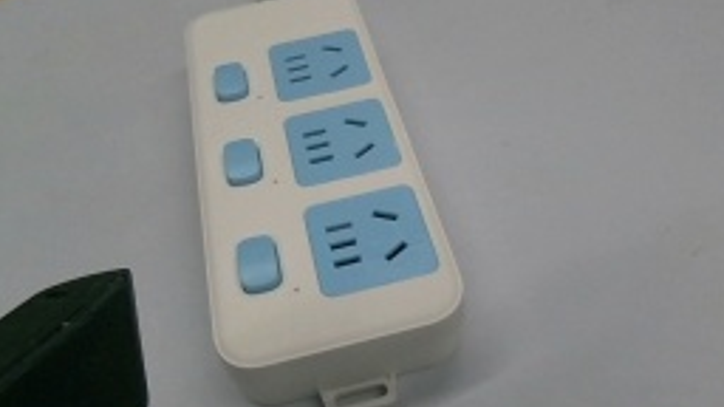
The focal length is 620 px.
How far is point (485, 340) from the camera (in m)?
0.190
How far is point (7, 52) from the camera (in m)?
0.292
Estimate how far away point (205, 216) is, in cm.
19.0
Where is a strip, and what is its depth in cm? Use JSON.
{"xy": [320, 199], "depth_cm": 18.8}
